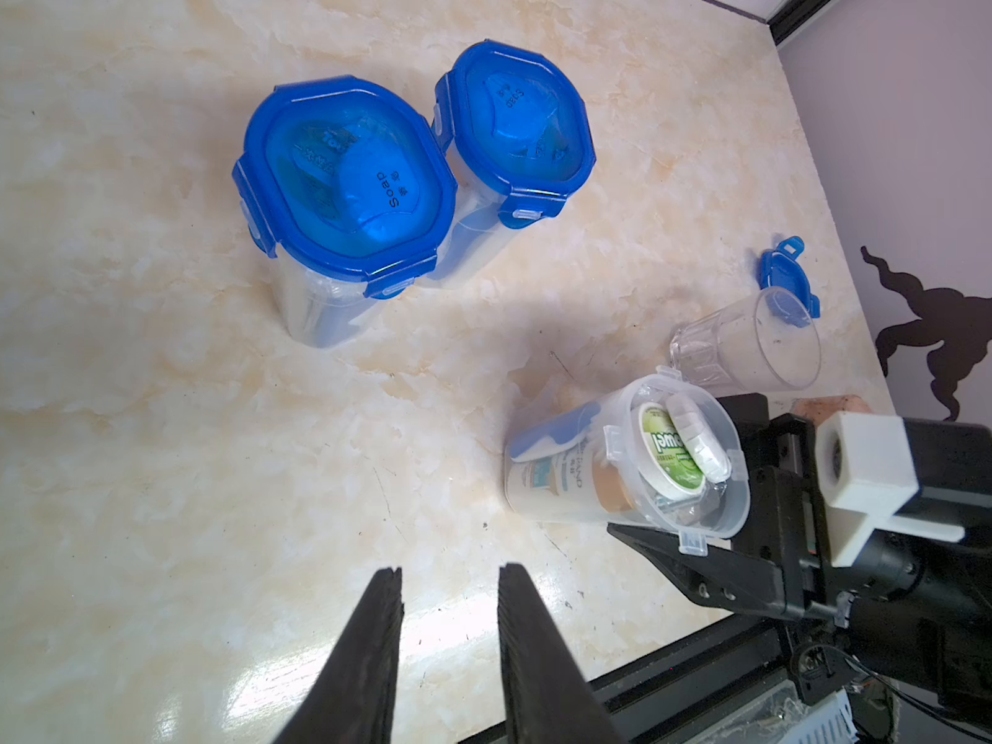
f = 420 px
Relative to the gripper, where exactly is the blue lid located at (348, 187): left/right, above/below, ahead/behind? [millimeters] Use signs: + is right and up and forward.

-39, 70, 114

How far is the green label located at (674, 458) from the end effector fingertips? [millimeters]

157

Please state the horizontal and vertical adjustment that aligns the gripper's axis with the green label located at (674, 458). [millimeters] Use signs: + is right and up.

112, -46

